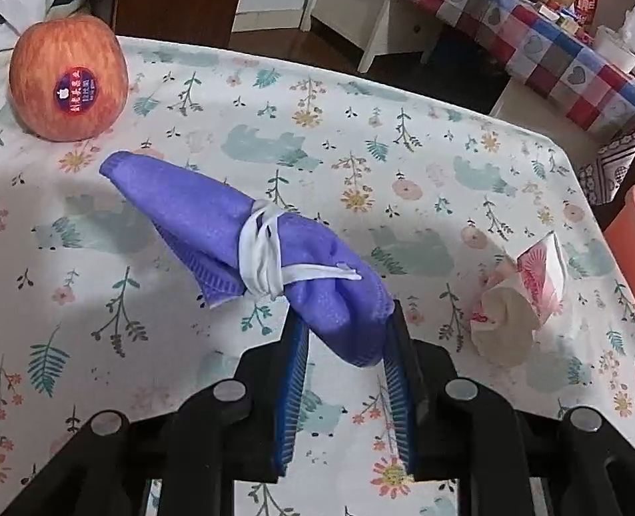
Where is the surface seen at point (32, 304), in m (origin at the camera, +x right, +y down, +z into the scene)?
(-0.131, 0.025, 0.155)

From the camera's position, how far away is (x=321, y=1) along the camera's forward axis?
1395 mm

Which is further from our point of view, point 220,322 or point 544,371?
point 544,371

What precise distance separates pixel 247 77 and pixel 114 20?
264 millimetres

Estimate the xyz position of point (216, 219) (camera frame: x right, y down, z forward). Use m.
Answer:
(-0.028, -0.010, 0.112)

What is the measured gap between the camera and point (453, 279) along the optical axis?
242mm

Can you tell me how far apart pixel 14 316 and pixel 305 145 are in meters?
0.210

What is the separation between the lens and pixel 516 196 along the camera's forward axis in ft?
1.043

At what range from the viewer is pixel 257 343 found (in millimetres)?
183

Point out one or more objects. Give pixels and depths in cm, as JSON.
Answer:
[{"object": "floral tablecloth", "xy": [17, 359], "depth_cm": 13.9}, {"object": "purple rolled mask", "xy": [250, 236], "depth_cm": 11.2}]

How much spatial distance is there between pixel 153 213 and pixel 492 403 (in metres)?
0.099

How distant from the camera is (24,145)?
0.200m

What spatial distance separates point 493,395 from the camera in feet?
0.252

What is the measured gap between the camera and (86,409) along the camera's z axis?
14.0 centimetres

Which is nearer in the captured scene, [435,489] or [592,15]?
[435,489]

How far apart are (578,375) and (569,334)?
1.23 inches

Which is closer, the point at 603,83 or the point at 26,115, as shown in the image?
the point at 26,115

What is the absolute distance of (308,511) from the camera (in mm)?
142
